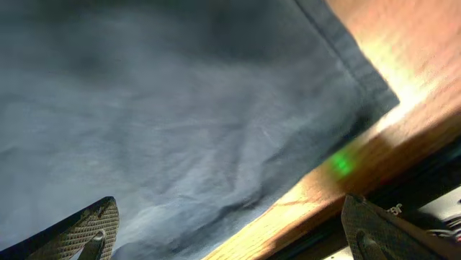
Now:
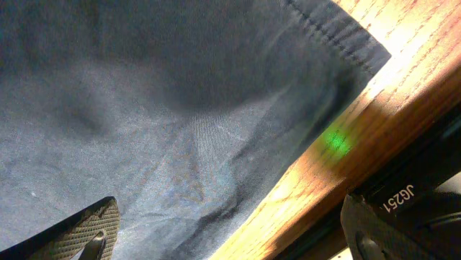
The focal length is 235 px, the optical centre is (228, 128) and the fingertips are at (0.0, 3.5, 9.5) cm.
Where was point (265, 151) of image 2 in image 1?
[291, 159]
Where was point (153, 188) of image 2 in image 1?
[193, 175]
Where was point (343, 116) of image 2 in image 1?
[354, 142]
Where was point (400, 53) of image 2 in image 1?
[406, 102]
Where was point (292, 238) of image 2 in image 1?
[291, 239]
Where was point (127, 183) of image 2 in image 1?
[174, 167]
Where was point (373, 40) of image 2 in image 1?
[389, 89]
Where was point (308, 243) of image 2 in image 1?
[304, 245]
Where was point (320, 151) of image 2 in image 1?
[329, 168]
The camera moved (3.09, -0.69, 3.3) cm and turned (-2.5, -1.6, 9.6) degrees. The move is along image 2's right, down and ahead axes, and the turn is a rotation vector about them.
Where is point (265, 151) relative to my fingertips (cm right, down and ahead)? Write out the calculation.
In image 1: (291, 159)
Lens distortion: small
With the camera's turn undone = (291, 159) rotated by (2.5, 1.6, -9.6) degrees = (301, 137)
Disparity in x = 301 − 265 = 36 px
Pixels from centre = 301 − 228 = 73 px
Depth = (focal length × move right − pixels from centre × move ahead) ÷ disparity = (235 × 3.09 − 73 × 3.3) ÷ 36 = (726.15 − 240.9) ÷ 36 = 485.25 ÷ 36 = 13.5 cm
Right of the camera = (x − centre x) × depth ÷ focal length = (265 − 228) × 13.5 ÷ 235 = 2.1 cm
Down from the camera = (y − centre y) × depth ÷ focal length = (151 − 128) × 13.5 ÷ 235 = 1.3 cm
Offset = (right, down, depth) − fingertips = (2.1, 1.3, 13.5) − (0.0, 3.5, 9.5) = (2.1, -2.2, 4.0) cm
Between the fingers? no
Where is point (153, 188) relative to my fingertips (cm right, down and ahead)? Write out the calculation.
In image 1: (193, 175)
Lens distortion: small
With the camera's turn undone = (193, 175) rotated by (2.5, 1.6, -9.6) degrees = (207, 169)
Disparity in x = 207 − 153 = 54 px
Pixels from centre = 207 − 228 = -21 px
Depth = (focal length × move right − pixels from centre × move ahead) ÷ disparity = (235 × 3.09 − (-21) × 3.3) ÷ 54 = (726.15 − (-69.3)) ÷ 54 = 795.45 ÷ 54 = 14.7 cm
Right of the camera = (x − centre x) × depth ÷ focal length = (153 − 228) × 14.7 ÷ 235 = -4.7 cm
Down from the camera = (y − centre y) × depth ÷ focal length = (188 − 128) × 14.7 ÷ 235 = 3.8 cm
Offset = (right, down, depth) − fingertips = (-4.7, 3.8, 14.7) − (0.0, 3.5, 9.5) = (-4.7, 0.3, 5.2) cm
Between the fingers? no
